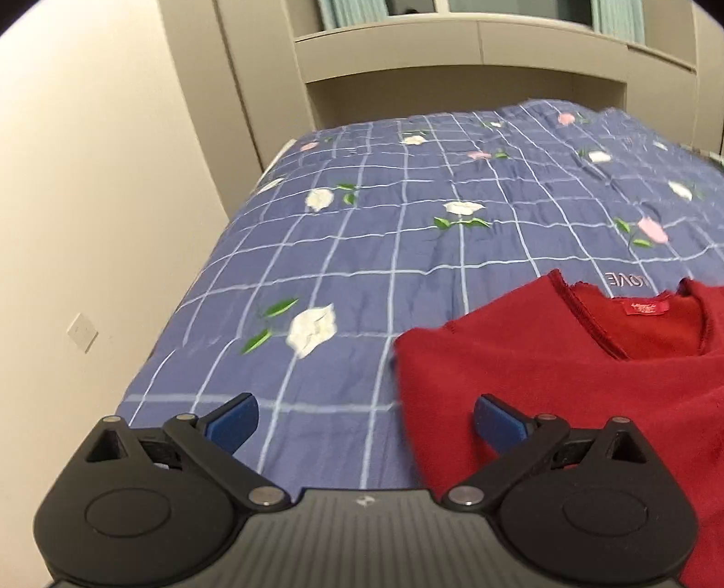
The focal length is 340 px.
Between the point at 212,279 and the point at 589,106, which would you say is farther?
the point at 589,106

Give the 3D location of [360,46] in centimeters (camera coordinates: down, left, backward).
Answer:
(-93.9, 0.9, -103.7)

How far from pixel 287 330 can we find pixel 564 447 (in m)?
0.231

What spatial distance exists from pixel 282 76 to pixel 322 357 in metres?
1.298

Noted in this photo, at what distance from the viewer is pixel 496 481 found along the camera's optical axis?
0.061m

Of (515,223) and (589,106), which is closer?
(515,223)

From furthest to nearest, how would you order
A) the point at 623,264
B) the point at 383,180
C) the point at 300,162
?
the point at 300,162
the point at 383,180
the point at 623,264

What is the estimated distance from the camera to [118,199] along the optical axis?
2.988 ft

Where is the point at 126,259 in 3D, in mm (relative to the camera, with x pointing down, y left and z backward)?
(-132, 807, -960)

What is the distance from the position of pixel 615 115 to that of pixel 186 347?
1062mm

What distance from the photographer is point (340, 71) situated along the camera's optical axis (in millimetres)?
1113

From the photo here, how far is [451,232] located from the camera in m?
0.344

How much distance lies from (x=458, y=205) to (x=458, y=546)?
39.1cm

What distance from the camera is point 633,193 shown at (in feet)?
1.202

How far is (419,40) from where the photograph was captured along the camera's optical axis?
0.995 metres

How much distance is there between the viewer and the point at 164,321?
1139 millimetres

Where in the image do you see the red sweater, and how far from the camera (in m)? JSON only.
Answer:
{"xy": [570, 364], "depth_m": 0.180}

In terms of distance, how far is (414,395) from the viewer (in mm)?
184
